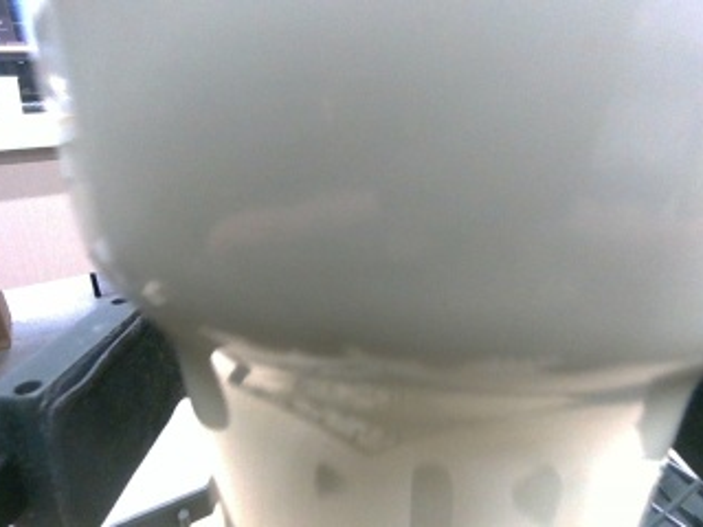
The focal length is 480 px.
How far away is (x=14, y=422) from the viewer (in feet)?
0.19

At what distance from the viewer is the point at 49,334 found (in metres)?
1.64

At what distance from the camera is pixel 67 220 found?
4.060 feet

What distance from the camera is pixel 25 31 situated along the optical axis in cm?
135.7

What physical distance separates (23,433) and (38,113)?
1.43 m

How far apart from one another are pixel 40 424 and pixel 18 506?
0.44 inches

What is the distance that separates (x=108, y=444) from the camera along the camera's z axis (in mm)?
70

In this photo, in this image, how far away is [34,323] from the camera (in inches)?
67.24

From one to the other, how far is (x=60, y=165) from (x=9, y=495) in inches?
52.87

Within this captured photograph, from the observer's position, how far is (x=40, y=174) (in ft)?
3.84

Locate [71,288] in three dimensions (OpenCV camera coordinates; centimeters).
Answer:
(-115.9, 10.5, 198.6)

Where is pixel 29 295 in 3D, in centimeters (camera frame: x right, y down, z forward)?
(-129.6, 12.9, 193.2)

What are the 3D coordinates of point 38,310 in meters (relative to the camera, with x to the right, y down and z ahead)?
(-1.174, 0.178, 1.800)

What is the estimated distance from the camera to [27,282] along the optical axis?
1247mm

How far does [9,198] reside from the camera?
1158 millimetres
